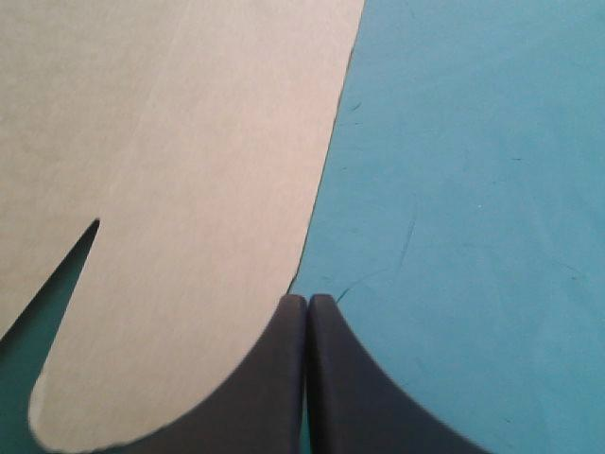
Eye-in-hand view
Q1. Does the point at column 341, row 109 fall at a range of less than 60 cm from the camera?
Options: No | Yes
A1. Yes

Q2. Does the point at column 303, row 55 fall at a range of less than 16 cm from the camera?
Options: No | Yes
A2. No

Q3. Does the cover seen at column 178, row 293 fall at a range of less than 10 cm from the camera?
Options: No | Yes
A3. No

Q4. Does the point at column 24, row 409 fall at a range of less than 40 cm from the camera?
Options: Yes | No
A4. Yes

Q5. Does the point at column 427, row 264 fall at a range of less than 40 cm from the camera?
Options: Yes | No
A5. Yes

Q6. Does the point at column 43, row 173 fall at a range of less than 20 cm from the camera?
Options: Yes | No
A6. No

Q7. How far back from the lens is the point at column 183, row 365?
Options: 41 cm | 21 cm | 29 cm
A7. 21 cm

